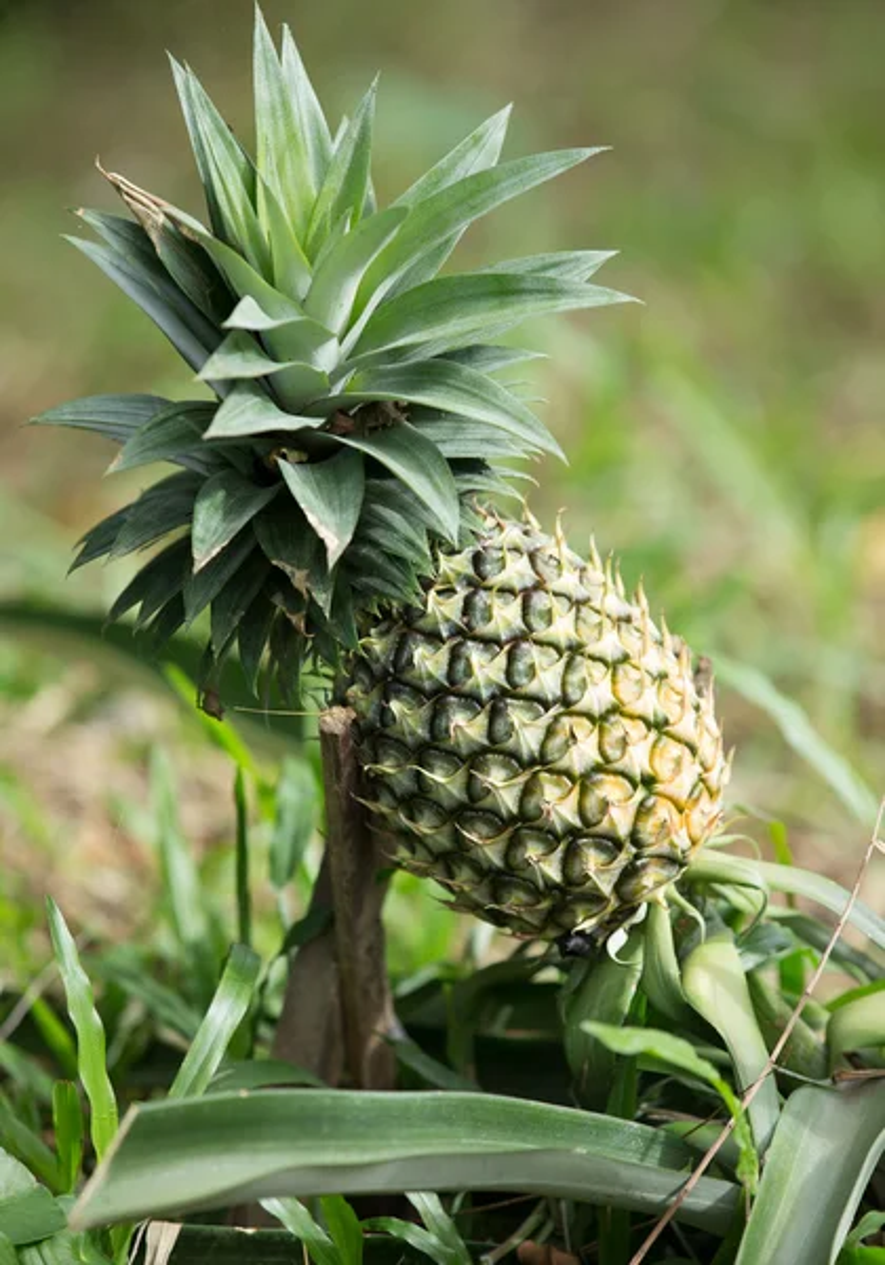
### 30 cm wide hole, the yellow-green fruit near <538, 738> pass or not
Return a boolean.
true

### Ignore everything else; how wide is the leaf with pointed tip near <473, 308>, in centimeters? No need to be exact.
approx. 2 cm

